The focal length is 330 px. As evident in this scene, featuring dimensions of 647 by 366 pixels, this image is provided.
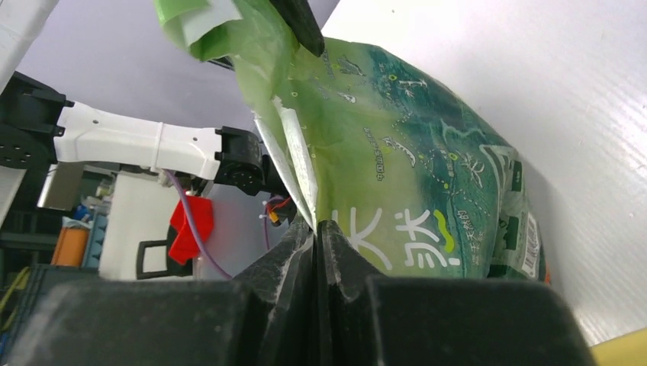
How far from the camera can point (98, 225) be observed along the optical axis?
251.3 centimetres

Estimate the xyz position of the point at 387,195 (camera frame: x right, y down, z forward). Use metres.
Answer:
(0.034, 0.007, 0.170)

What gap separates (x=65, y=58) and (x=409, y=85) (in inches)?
26.63

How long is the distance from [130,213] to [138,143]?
8.434ft

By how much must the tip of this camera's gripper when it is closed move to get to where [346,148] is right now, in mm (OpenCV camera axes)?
(16, -36, 25)

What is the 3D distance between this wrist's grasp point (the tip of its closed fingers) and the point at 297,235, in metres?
0.039

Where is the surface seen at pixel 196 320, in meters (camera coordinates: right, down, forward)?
(-0.012, 0.013, 0.031)

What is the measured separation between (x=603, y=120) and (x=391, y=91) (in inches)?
6.48

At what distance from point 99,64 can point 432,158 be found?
0.696 m

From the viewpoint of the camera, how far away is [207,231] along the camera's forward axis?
89.9 centimetres

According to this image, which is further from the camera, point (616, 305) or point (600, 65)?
point (600, 65)

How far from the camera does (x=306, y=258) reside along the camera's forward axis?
92 millimetres

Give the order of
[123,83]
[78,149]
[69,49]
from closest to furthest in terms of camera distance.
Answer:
[78,149], [69,49], [123,83]

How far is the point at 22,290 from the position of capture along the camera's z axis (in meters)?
1.964

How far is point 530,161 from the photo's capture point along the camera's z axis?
27.6 cm

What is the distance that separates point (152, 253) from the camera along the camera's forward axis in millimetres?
1441

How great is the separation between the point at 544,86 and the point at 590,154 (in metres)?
0.072

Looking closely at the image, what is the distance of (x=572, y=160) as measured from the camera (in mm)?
251

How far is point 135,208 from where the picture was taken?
2.679 metres

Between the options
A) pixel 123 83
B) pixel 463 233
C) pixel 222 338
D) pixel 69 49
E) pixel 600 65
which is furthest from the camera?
pixel 123 83

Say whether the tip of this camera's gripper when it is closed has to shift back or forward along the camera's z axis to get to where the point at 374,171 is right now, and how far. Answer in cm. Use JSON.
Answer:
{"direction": "forward", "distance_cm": 2.4}

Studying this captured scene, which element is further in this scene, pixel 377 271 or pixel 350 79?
pixel 350 79

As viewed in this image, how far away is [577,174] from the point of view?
24.6cm

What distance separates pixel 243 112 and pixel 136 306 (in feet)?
2.668

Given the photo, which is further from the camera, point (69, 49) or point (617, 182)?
point (69, 49)

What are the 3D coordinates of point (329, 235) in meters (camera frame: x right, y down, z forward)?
(0.003, 0.018, 0.112)

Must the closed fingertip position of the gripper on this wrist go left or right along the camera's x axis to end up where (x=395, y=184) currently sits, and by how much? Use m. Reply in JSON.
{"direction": "right", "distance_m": 0.042}
